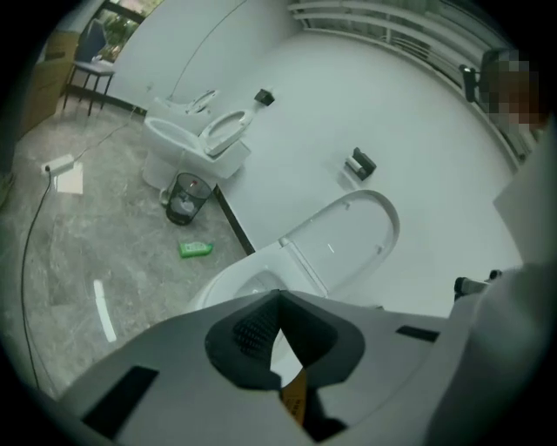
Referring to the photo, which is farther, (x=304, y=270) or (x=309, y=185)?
(x=309, y=185)

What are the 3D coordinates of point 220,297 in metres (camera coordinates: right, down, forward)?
(-0.131, 0.161, 0.261)

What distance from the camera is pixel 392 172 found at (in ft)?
2.138

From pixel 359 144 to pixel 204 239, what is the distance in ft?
4.140

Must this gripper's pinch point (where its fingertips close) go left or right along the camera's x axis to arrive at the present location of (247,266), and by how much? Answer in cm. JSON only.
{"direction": "left", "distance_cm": 10.2}

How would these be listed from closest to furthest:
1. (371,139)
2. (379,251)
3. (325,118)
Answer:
(379,251), (371,139), (325,118)

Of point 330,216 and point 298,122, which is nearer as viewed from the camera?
point 330,216

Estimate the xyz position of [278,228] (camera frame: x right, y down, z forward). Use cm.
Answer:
(0.1, 2.1, 98.1)

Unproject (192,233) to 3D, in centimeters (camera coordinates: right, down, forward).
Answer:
(-57.8, 4.8, 79.4)

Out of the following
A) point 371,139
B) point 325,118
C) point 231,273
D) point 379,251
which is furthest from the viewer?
point 325,118

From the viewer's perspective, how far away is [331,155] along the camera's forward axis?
0.819 m

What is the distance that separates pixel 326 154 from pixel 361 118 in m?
0.414

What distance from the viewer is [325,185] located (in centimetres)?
83.9

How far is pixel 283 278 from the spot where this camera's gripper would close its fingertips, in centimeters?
40.8

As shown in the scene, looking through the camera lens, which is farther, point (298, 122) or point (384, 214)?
point (298, 122)

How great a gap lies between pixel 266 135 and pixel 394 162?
3.368 ft

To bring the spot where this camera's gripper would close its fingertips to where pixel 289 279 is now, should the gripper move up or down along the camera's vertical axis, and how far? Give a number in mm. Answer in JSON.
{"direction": "down", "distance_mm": 160}

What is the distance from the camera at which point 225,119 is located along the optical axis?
32.86 inches

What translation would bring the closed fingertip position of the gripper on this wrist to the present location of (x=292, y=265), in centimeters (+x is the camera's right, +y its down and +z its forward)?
(5.5, 12.3, 46.5)

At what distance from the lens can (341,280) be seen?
1.871ft

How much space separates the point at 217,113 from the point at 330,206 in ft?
6.107

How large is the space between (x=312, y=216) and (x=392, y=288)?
729 millimetres

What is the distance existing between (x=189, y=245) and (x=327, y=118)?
1.303 meters

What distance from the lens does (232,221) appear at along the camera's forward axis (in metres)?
1.176

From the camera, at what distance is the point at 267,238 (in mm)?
1022

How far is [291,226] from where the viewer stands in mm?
939

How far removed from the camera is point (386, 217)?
0.534 metres
